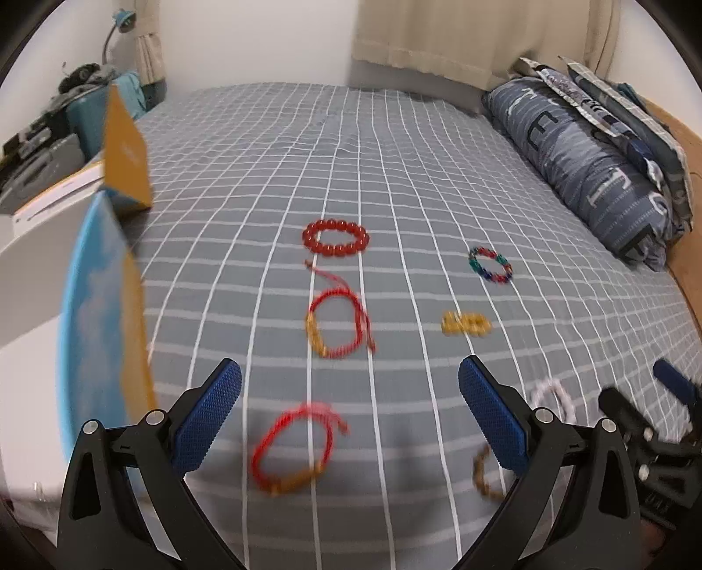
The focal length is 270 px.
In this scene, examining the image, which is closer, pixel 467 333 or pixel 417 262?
pixel 467 333

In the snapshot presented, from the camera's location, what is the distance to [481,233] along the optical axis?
348mm

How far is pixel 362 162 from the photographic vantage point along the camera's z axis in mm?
472

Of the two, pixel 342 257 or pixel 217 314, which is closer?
pixel 217 314

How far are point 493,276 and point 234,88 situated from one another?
1080 mm

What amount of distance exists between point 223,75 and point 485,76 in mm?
1041

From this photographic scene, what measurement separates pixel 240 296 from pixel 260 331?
4.5 centimetres

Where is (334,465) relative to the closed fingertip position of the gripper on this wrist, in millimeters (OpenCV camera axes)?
(-10, 88, 27)

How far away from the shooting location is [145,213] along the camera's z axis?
324 millimetres

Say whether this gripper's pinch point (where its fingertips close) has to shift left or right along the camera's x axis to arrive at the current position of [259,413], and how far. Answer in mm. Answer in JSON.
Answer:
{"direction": "left", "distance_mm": 65}

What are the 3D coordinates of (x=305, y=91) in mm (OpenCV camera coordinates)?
(-156, -696, 762)

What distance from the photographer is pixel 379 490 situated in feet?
0.479

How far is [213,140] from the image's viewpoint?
53.5 centimetres

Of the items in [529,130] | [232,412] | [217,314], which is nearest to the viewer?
[232,412]

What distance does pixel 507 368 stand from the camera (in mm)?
210

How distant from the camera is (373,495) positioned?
143 mm

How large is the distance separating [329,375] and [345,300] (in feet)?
0.244

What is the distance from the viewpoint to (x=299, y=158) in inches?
18.17

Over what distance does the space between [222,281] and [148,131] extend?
2.684 feet

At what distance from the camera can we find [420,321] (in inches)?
9.35

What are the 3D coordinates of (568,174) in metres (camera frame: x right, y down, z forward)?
(0.613, -0.318, 0.516)

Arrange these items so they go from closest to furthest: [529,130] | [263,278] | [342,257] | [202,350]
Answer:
[202,350], [263,278], [342,257], [529,130]

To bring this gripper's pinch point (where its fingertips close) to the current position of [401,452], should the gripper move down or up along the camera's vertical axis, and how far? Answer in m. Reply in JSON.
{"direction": "down", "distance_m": 0.083}

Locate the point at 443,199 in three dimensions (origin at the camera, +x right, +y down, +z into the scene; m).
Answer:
(0.154, -0.144, 0.405)

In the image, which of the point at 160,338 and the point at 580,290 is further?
the point at 580,290

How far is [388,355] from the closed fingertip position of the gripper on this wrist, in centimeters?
9.2

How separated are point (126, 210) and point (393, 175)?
0.443 meters
